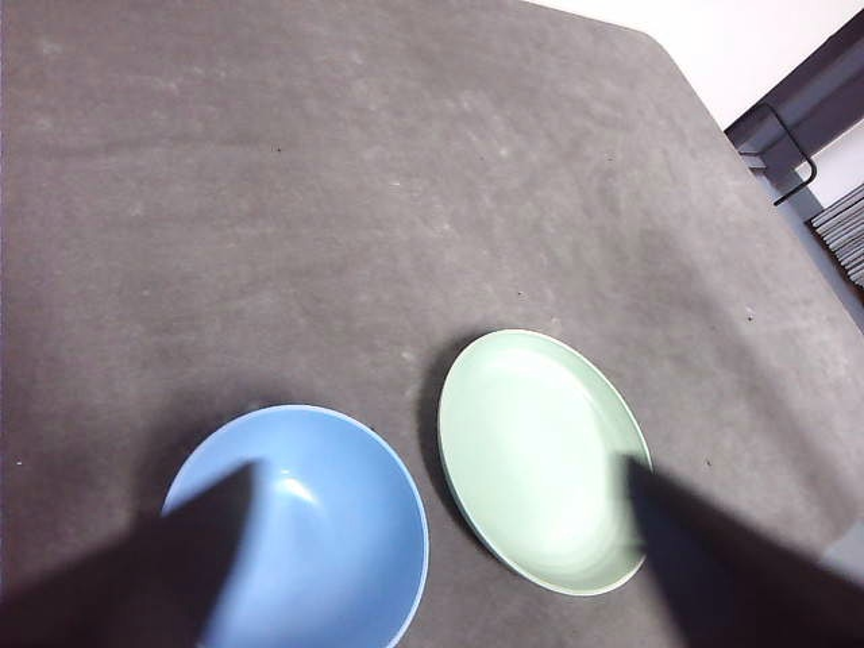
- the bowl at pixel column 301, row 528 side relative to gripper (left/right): Left.
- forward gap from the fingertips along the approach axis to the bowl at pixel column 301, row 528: 18 centimeters.
